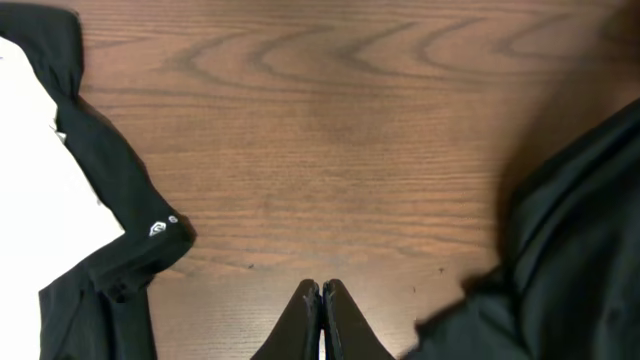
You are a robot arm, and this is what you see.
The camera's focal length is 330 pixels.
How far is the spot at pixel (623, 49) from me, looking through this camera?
approximately 410mm
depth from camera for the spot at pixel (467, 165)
approximately 386mm
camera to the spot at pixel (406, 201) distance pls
approximately 378mm
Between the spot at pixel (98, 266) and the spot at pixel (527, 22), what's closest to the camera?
the spot at pixel (98, 266)
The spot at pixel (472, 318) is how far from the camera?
approximately 356mm
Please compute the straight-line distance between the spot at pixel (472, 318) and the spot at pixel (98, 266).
approximately 404mm
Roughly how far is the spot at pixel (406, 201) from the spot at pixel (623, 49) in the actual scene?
approximately 345mm
